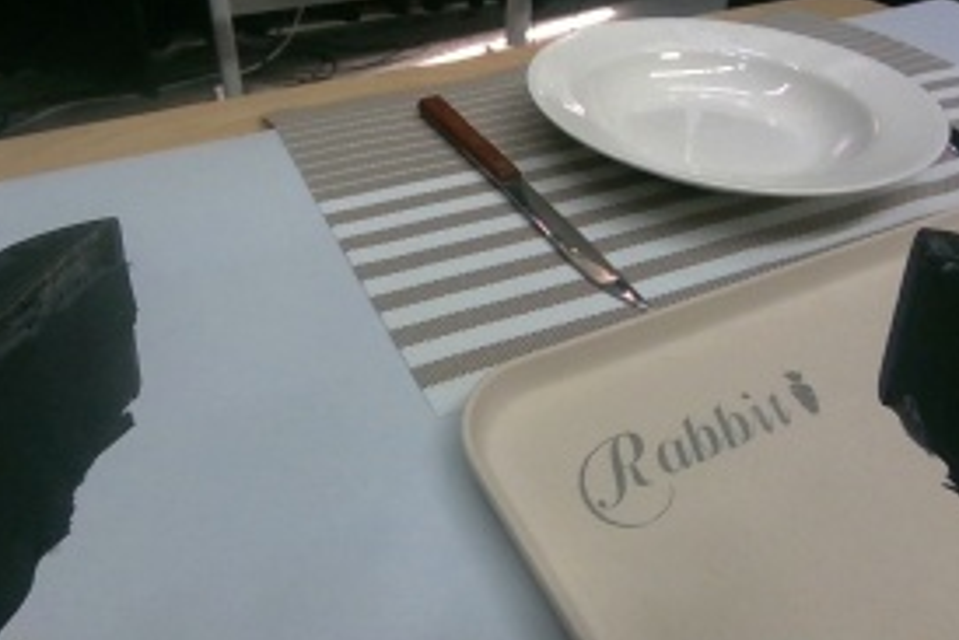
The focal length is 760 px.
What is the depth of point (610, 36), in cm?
47.2
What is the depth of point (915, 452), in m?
0.249
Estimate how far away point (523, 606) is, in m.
0.211
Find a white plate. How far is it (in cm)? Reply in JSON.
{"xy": [740, 110], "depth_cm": 44.9}
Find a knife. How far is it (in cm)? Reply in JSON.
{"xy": [446, 120], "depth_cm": 43.2}
